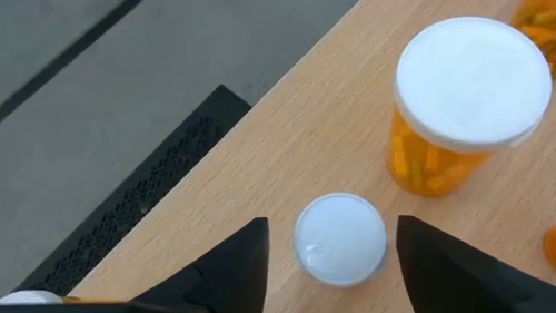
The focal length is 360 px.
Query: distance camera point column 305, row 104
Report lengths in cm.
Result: about 18.4 centimeters
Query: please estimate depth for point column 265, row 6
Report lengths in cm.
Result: about 150.6 centimeters
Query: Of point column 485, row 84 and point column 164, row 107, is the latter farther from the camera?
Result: yes
